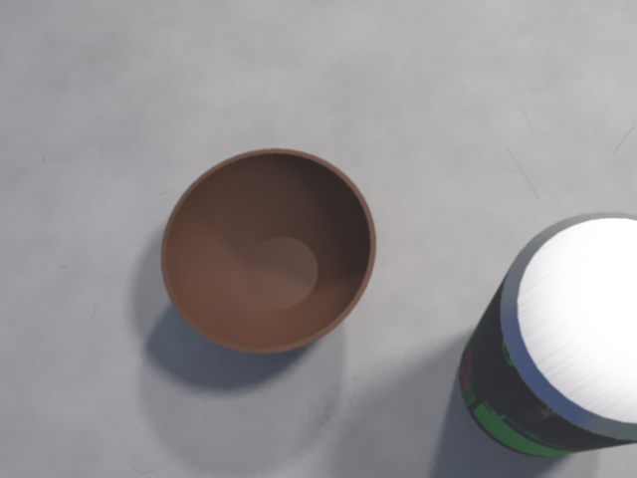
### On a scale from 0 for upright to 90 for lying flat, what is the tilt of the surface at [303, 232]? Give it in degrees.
49

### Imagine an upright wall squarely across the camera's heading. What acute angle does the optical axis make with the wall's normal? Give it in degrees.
68

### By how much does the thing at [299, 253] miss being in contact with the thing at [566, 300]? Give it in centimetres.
4.8

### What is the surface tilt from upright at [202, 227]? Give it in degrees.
34

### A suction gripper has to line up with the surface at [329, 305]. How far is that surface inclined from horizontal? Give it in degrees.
50

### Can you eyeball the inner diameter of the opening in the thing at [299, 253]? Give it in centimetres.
9.2

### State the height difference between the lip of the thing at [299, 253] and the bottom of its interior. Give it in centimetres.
3.9

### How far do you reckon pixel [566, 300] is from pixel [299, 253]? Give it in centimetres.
16.2

